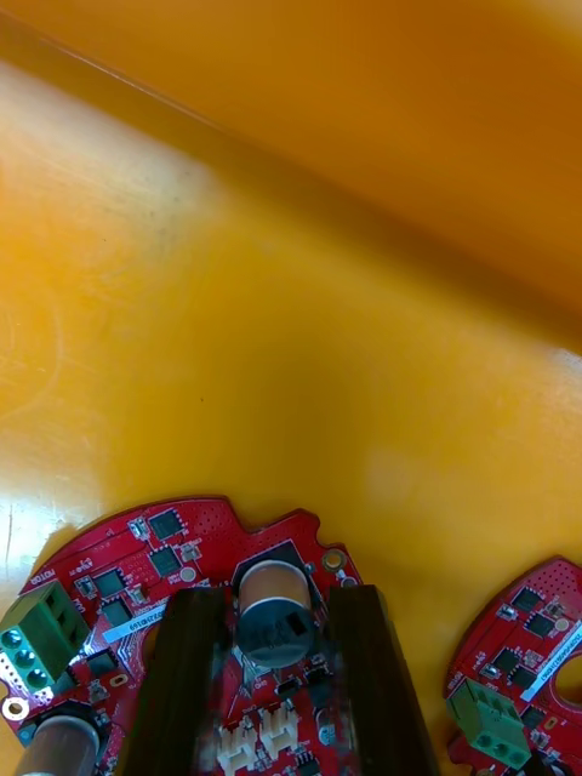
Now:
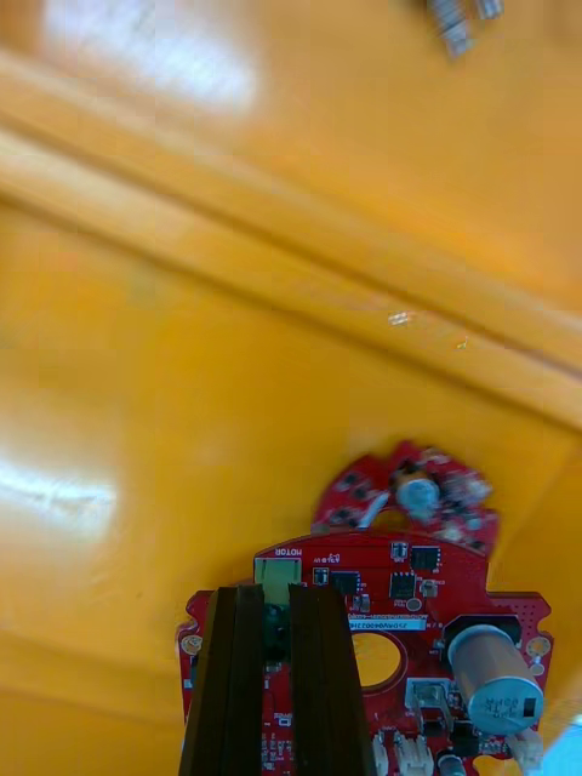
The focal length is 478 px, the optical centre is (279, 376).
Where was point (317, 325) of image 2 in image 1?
[503, 315]
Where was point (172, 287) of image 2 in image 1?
[226, 227]
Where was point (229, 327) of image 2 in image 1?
[336, 315]
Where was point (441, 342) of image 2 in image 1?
out of view
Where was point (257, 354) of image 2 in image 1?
[385, 370]
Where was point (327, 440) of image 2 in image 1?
[492, 531]
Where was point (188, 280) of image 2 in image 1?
[260, 212]
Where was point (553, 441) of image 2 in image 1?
out of view
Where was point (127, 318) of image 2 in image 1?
[129, 290]
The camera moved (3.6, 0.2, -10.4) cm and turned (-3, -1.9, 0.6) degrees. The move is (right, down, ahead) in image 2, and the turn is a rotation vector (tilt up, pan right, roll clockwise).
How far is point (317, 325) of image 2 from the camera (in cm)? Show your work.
Match in image 1: (503, 315)
Lens distortion: small
With the camera's turn undone = (503, 315) rotated by (3, 1.9, -0.6) degrees = (524, 286)
Parallax in x = 524 − 317 = 207 px
Pixels from centre = 524 − 279 = 245 px
Depth = (focal length × move right − pixels from centre × move ahead) ÷ parallax = (478 × 3.6 − 245 × (-10.4)) ÷ 207 = (1720.8 − (-2548)) ÷ 207 = 4268.8 ÷ 207 = 20.6 cm
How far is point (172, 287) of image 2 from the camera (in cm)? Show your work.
Match in image 1: (226, 227)
Lens distortion: small
With the camera's turn undone = (226, 227) rotated by (3, 1.9, -0.6) degrees = (239, 200)
Parallax in y = 200 − 287 = -87 px
Pixels from centre = 200 − 376 = -176 px
Depth = (focal length × move down − pixels from centre × move ahead) ÷ parallax = (478 × 0.2 − (-176) × (-10.4)) ÷ (-87) = (95.6 − 1830.4) ÷ (-87) = -1734.8 ÷ (-87) = 19.9 cm
